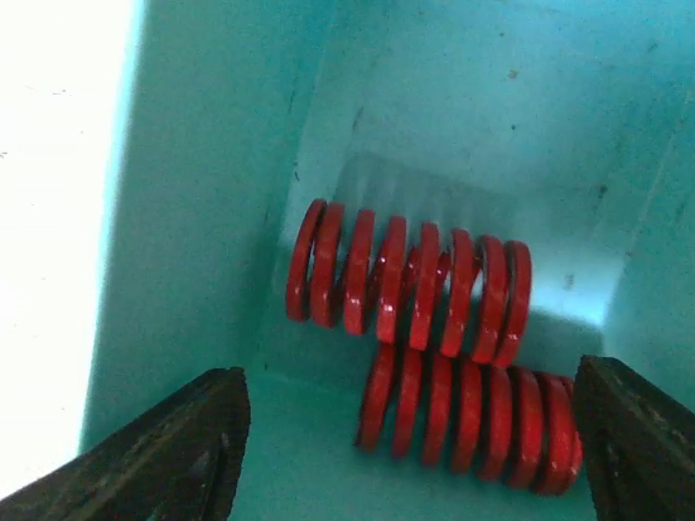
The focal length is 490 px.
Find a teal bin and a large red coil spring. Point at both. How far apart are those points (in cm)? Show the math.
Teal bin: at (575, 87), depth ≈ 12.3 cm
Large red coil spring: at (402, 279), depth ≈ 10.7 cm
Difference across the image ≈ 6.3 cm
Depth difference = 12.3 - 10.7 = 1.6 cm
Total distance = √(difference across the image² + depth difference²) = √(6.3² + 1.6²) = 6.5 cm
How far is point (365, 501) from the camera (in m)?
0.11
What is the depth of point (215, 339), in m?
0.10
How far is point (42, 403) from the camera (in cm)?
14.5
